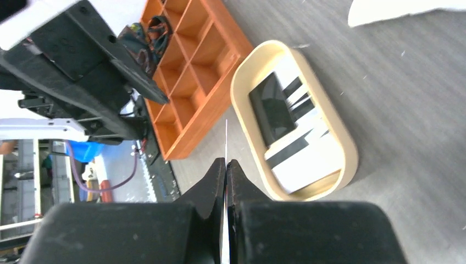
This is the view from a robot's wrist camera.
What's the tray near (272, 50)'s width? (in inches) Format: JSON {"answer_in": 4.2}
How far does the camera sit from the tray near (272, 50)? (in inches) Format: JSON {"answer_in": 11.9}
